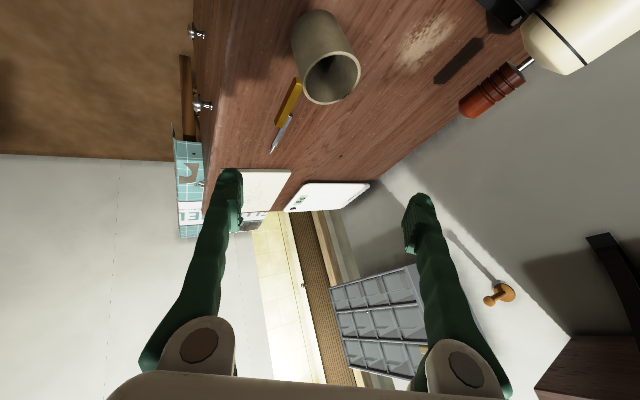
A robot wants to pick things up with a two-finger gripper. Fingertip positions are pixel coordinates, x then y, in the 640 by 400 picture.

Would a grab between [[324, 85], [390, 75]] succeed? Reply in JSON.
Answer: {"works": false, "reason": "finger_hits_object"}

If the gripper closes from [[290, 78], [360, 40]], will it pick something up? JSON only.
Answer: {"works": true}

